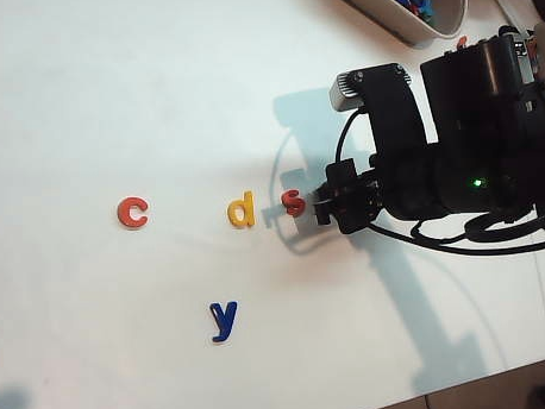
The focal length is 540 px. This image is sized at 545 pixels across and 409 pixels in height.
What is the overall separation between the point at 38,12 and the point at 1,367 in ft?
0.878

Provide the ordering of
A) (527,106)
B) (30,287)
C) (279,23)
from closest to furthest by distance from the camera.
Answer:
(527,106) → (30,287) → (279,23)

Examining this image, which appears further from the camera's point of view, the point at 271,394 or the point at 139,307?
the point at 271,394

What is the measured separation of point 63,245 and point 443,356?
389 mm

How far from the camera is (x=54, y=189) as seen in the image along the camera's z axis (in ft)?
1.377

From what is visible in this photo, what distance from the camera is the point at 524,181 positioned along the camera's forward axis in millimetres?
313

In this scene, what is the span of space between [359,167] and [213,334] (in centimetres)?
23.4

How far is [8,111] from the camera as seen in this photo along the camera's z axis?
1.374 ft

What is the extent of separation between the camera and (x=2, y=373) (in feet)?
1.237

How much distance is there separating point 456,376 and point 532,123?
0.333m

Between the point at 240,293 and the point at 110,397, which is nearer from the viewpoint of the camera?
the point at 110,397

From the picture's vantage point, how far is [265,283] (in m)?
0.482

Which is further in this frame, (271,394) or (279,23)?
(279,23)

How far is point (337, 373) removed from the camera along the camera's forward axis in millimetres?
494

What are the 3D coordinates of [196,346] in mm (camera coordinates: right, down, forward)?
(-61, 116, 440)

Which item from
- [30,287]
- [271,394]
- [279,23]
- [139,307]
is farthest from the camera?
[279,23]

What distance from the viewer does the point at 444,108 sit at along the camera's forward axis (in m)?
0.351

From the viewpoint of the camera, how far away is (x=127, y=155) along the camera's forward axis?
0.452m

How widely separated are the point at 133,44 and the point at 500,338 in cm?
49.6

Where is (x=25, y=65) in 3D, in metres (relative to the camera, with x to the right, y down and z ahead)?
(-0.184, -0.103, 0.432)

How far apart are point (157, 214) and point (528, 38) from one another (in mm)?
565

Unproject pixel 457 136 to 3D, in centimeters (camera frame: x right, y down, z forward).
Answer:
(12.2, -4.5, 35.0)

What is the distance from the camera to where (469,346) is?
22.83 inches
